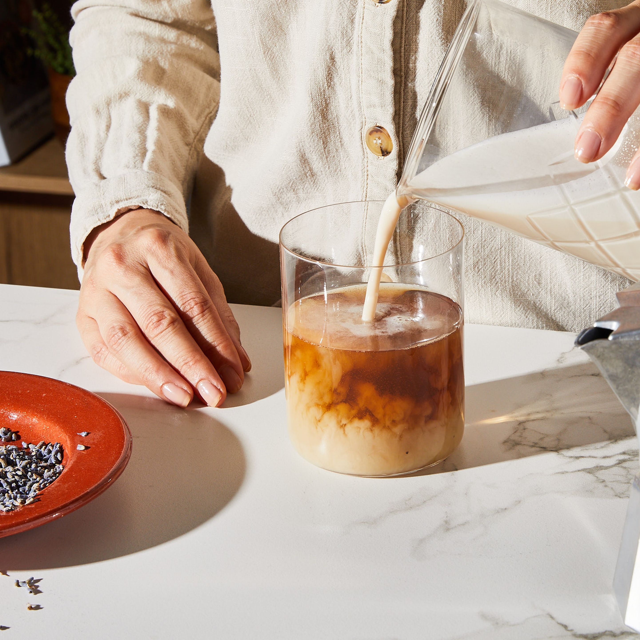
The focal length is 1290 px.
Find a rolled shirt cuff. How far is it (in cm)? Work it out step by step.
Location: (121, 202)
Opposite edges: (70, 223), (177, 187)
Span in the image = √((177 − 70)² + (223 − 187)²) = 113 px
Physical span ≈ 6.0 cm
Distance from the camera = focal length × physical span / span in the image = 1290 × 6.0 / 113 = 68.5 cm
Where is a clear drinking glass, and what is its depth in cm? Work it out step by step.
Location: (379, 357)
Opposite edges: (369, 201), (379, 475)
Span in the image = √((379 − 369)² + (475 − 201)²) = 274 px
Physical span ≈ 11.0 cm
Distance from the camera = focal length × physical span / span in the image = 1290 × 11.0 / 274 = 51.8 cm
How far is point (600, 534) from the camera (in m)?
0.49
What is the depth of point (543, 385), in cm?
59.4
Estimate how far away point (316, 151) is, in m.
0.72
